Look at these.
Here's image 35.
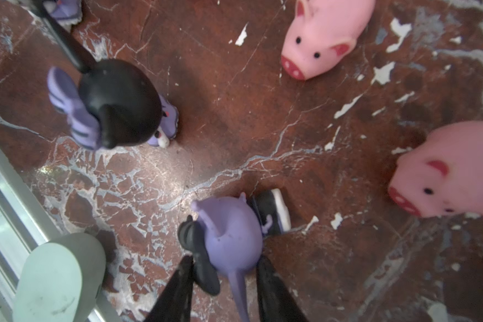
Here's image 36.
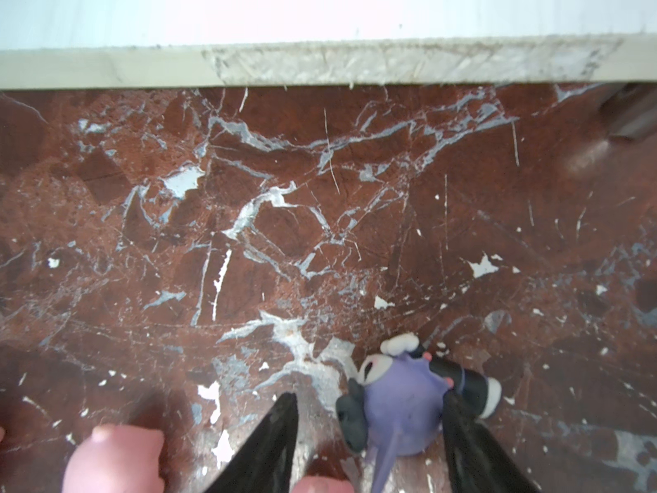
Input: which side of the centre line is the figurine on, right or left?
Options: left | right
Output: left
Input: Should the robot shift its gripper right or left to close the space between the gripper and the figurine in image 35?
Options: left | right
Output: right
